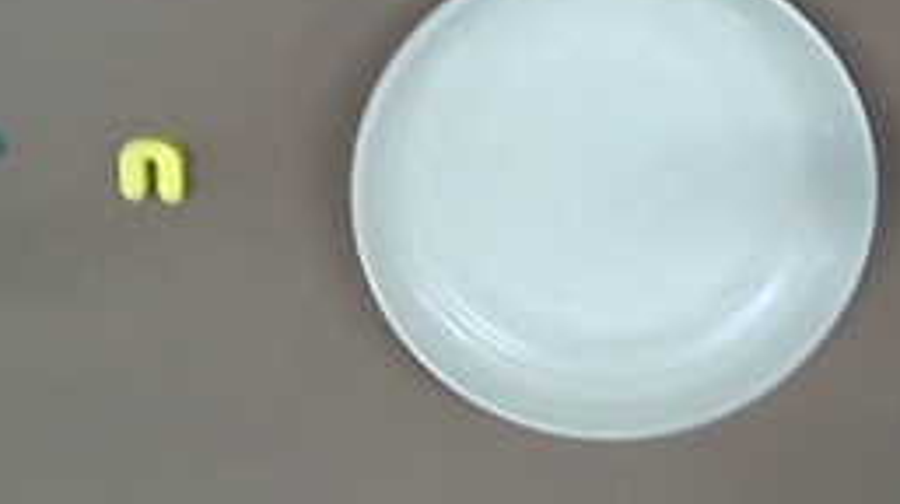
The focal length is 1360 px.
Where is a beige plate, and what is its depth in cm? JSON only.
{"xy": [614, 194], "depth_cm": 53.3}
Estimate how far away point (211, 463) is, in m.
0.561
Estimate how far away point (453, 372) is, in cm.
53.1
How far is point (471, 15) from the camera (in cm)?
50.0
